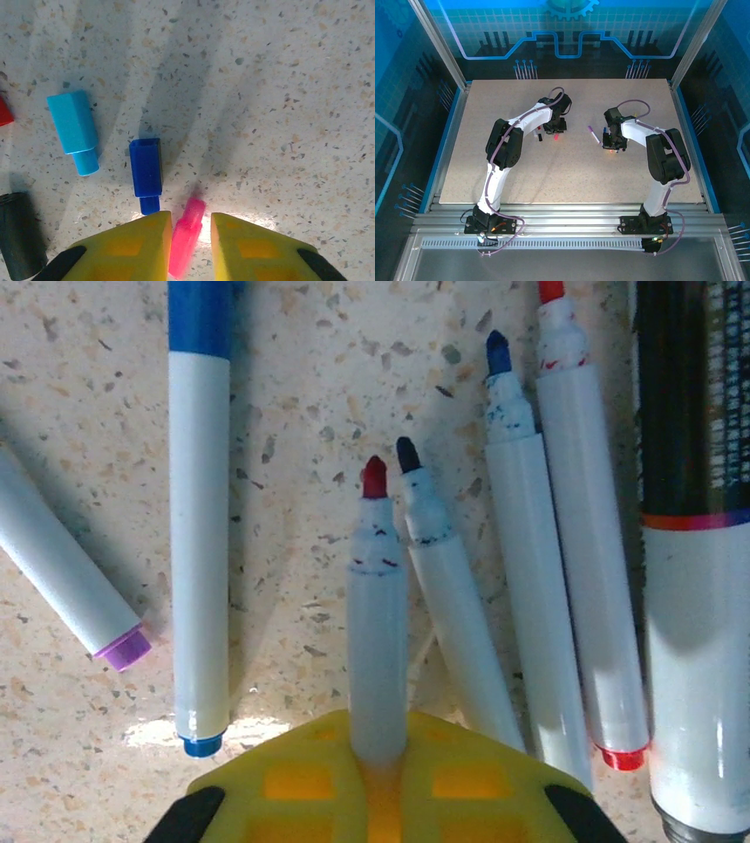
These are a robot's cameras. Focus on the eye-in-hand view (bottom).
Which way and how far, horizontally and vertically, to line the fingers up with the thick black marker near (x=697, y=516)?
Right: 4.5 cm; up: 5.0 cm

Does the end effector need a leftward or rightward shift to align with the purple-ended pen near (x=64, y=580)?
Left

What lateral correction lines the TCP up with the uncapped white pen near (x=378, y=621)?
Left: 0.1 cm

